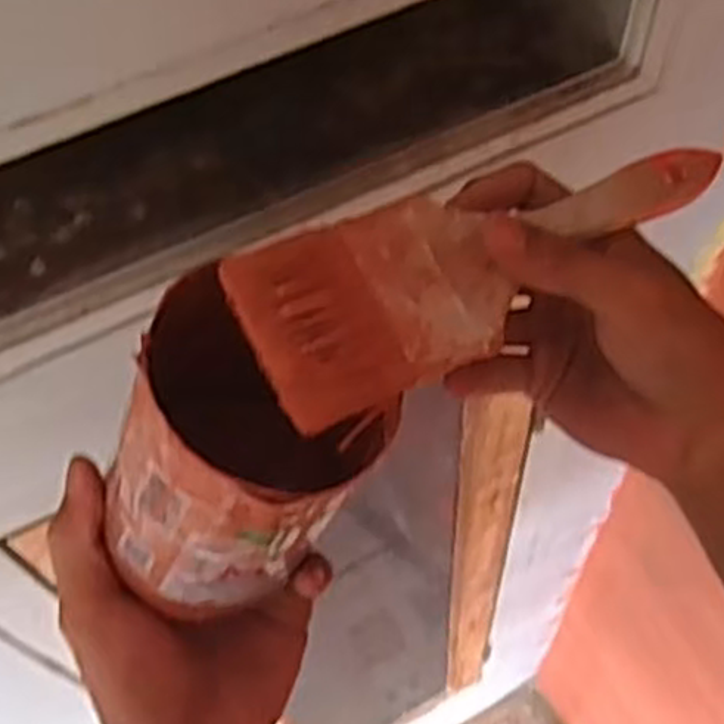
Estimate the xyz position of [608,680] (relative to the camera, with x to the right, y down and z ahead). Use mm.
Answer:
(454, 581, 1933)

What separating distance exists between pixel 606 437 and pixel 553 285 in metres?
0.069

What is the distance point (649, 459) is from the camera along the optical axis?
38.9cm

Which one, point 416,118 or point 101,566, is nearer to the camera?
point 101,566

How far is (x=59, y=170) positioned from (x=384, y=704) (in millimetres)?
2113

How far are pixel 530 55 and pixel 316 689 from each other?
6.886ft

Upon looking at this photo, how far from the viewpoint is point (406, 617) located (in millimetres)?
2394

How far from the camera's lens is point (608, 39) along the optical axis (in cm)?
53.6

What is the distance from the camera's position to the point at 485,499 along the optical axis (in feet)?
3.631

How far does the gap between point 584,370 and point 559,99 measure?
20.5cm

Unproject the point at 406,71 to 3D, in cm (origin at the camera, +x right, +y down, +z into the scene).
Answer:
(2.3, -15.5, 54.3)

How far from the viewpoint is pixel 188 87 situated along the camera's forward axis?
1.307 ft

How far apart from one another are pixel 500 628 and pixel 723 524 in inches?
58.21

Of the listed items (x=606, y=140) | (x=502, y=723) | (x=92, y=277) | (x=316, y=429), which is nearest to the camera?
(x=316, y=429)

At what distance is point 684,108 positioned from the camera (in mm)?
598

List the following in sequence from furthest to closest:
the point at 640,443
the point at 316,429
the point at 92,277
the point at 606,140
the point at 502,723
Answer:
the point at 502,723
the point at 606,140
the point at 92,277
the point at 640,443
the point at 316,429

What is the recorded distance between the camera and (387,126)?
0.530 meters

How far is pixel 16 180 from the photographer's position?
0.522m

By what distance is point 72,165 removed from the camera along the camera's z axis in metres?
0.522

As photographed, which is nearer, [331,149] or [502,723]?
[331,149]

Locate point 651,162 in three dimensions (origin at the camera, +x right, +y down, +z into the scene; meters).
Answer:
(0.112, -0.077, 0.391)

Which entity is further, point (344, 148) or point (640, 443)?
point (344, 148)

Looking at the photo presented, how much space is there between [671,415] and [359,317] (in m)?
0.121
